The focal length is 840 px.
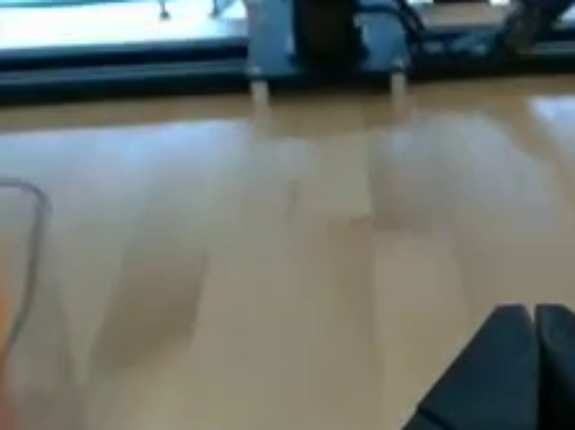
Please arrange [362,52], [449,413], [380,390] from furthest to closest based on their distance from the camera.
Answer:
[362,52] > [380,390] > [449,413]

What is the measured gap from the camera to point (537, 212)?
52.0 centimetres

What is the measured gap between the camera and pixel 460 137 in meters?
0.610

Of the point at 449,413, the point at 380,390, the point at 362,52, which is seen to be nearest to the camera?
the point at 449,413

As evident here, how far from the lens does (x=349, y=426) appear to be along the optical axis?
15.53 inches

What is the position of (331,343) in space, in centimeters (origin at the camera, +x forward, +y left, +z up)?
(44.2, -2.4, -6.7)

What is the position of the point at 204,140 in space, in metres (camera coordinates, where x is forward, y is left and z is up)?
(0.638, 0.058, 0.056)

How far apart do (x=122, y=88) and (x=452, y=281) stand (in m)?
0.340

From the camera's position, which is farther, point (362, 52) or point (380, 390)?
point (362, 52)

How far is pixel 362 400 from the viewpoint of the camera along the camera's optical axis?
15.98 inches

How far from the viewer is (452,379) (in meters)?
0.081

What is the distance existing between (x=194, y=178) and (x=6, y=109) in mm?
205

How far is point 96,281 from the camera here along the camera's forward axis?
50.8cm

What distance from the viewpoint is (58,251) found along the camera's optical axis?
1.760ft

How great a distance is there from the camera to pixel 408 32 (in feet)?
2.241

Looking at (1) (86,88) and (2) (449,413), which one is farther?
(1) (86,88)

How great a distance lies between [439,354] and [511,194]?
15.9 cm

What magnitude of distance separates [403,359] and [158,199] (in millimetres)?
221

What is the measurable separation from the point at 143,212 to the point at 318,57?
0.621ft

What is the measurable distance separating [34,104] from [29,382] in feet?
1.026

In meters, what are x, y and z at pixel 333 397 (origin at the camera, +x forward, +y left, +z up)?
(0.410, -0.024, -0.089)

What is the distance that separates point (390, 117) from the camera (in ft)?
2.119
